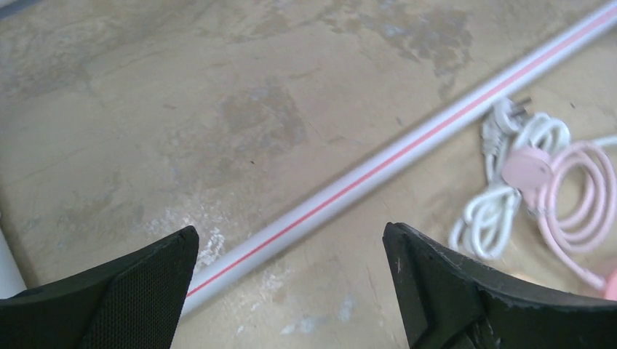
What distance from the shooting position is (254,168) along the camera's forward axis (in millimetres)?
311

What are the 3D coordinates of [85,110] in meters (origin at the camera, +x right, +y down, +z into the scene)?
(-0.235, -0.069, 0.319)

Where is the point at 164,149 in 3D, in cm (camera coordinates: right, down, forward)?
(-14.9, -2.8, 31.2)

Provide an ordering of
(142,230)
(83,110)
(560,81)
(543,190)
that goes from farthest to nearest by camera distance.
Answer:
(560,81) → (83,110) → (142,230) → (543,190)

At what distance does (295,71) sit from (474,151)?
0.204 m

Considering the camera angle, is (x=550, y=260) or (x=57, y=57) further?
(x=57, y=57)

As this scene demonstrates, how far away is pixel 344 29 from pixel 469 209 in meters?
0.231

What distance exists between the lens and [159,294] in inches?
4.24

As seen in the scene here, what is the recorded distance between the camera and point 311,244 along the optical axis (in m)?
0.296

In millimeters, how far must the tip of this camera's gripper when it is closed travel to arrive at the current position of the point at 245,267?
141

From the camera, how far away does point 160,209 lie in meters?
0.300

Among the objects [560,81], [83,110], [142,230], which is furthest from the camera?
[560,81]

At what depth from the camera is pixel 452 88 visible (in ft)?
1.097

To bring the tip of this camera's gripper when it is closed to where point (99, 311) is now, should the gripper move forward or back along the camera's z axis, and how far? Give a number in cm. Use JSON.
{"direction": "back", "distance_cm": 7.1}

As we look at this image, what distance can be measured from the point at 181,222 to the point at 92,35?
9.15 inches

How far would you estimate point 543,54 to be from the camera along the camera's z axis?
31.7 cm

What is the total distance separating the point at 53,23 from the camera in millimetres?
339

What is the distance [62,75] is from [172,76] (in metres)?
0.115

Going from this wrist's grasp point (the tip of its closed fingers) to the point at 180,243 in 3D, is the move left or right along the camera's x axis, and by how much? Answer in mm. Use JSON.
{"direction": "left", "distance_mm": 46}

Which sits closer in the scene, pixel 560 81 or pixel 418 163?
pixel 418 163

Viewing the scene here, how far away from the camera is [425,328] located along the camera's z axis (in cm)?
11.1

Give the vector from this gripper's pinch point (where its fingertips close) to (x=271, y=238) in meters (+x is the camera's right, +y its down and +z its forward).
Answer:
(-0.028, 0.029, 0.123)

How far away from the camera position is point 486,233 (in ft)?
0.905

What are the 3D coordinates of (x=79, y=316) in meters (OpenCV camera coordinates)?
(-0.053, 0.032, 0.071)

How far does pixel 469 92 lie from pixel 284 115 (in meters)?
0.200

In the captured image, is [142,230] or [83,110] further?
[83,110]

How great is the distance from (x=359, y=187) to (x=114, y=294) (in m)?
0.224
